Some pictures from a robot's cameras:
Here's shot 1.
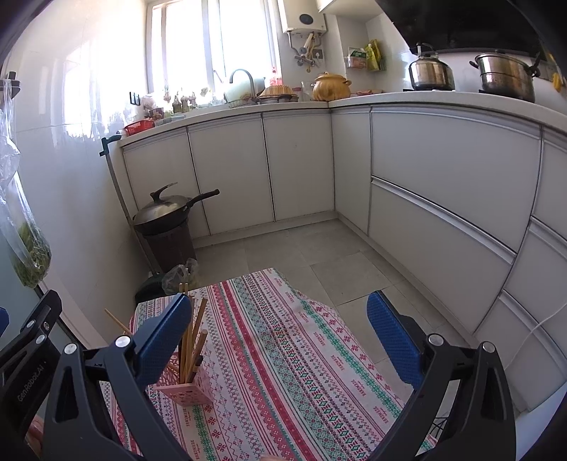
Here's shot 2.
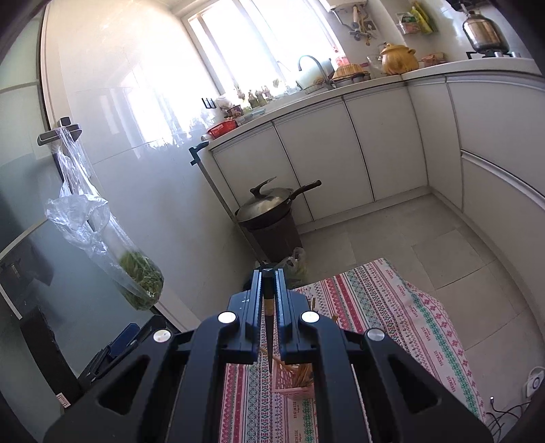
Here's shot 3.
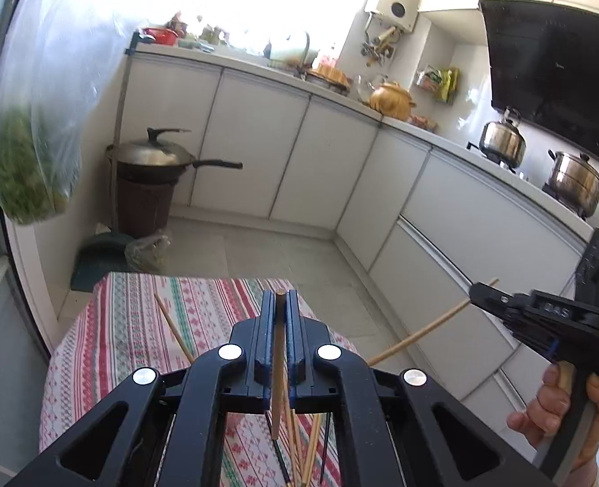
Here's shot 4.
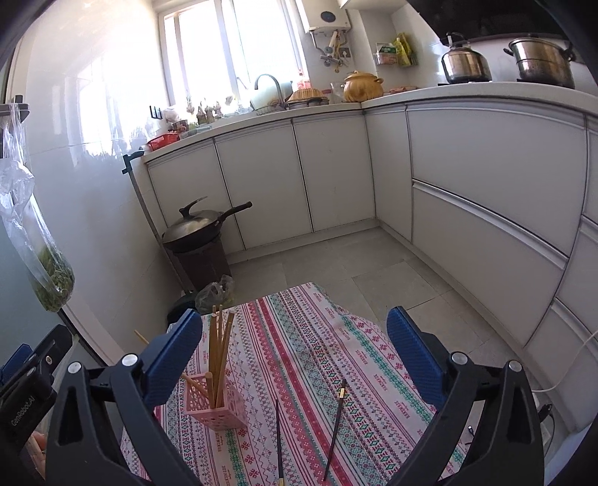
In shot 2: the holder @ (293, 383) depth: 12.6 inches
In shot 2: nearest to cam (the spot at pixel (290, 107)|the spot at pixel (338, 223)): the spot at pixel (290, 107)
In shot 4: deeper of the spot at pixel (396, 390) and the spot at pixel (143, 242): the spot at pixel (143, 242)
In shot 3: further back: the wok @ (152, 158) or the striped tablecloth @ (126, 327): the wok
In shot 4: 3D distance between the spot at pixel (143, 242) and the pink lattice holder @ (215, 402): 33.6 inches
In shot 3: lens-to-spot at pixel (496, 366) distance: 24.2 inches
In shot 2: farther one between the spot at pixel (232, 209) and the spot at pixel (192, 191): the spot at pixel (232, 209)
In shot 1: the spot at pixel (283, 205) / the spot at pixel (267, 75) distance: 43.0 inches
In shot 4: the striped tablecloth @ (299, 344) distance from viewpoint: 17.9 inches
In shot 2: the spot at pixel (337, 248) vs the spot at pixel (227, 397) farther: the spot at pixel (337, 248)
